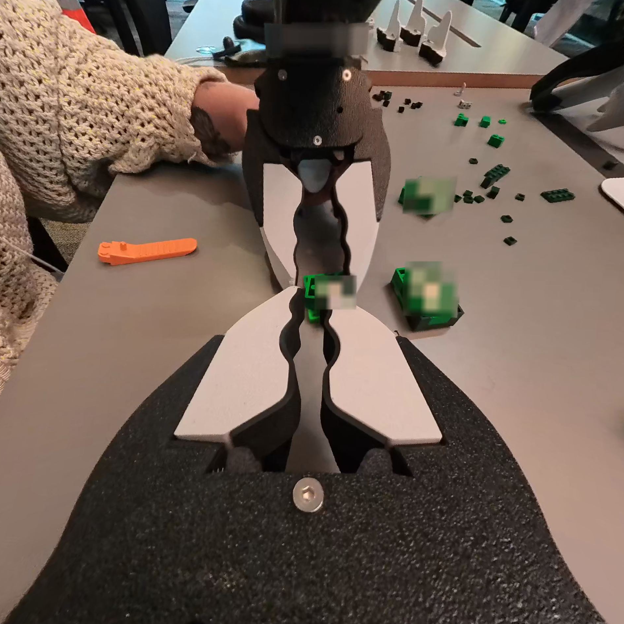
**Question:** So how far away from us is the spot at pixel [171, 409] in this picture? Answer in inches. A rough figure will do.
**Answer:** ~3 in

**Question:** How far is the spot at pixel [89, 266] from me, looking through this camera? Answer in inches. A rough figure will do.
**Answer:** ~8 in

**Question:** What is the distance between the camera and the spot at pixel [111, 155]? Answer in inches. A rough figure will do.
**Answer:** ~10 in

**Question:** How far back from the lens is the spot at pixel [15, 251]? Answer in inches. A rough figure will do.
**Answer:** ~8 in

